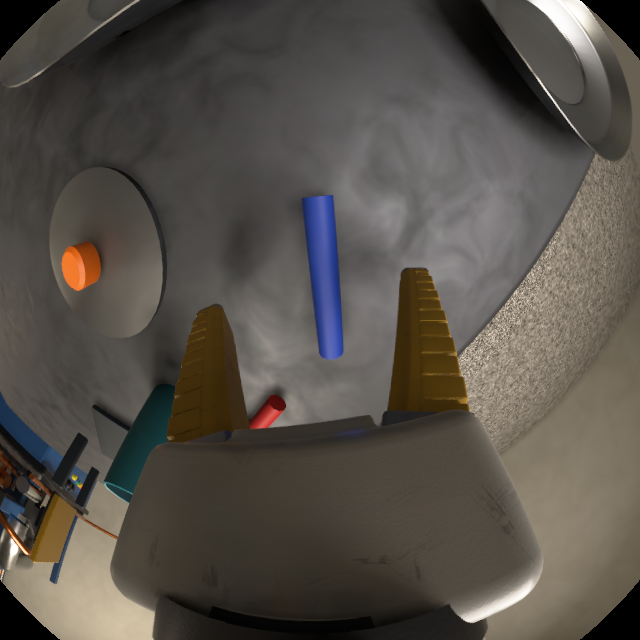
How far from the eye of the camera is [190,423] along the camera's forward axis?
69 millimetres

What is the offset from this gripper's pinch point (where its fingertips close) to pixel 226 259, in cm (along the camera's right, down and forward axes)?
(-7.0, -3.7, 1.8)

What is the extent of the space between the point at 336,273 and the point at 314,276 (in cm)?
1.6

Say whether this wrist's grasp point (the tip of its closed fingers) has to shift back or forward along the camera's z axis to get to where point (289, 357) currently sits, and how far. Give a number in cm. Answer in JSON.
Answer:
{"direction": "forward", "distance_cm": 6.6}

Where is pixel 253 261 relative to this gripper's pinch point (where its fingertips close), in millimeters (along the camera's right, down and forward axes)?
(-47, -35, 20)

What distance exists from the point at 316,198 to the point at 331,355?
125mm

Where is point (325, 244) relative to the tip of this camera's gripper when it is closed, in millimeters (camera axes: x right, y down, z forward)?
(9, -40, -5)

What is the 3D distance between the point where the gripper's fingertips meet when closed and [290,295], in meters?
0.04

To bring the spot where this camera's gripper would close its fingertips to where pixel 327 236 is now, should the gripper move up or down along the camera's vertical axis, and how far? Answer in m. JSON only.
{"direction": "up", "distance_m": 0.045}

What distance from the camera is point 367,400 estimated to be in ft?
0.88

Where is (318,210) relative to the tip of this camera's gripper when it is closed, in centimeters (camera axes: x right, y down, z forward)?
(0.4, -6.0, -1.6)

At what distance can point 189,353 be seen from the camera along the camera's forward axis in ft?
0.35

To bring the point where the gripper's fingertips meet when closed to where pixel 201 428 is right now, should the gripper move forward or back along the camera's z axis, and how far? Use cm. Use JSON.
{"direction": "back", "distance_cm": 10.1}

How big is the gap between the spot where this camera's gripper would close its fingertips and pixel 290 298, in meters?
0.04

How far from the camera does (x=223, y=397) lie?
82mm

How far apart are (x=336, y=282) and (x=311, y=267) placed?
0.02 metres

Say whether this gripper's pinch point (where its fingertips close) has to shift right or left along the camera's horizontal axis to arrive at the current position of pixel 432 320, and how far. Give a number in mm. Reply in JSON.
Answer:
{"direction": "right", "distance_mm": 52}

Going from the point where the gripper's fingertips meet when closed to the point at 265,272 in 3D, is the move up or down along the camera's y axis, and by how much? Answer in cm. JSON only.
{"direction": "up", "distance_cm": 2.6}

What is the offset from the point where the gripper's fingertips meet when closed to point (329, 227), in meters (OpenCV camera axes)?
(0.012, -0.051, -0.009)

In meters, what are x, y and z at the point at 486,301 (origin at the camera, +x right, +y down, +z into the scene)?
(0.167, -0.019, 0.211)
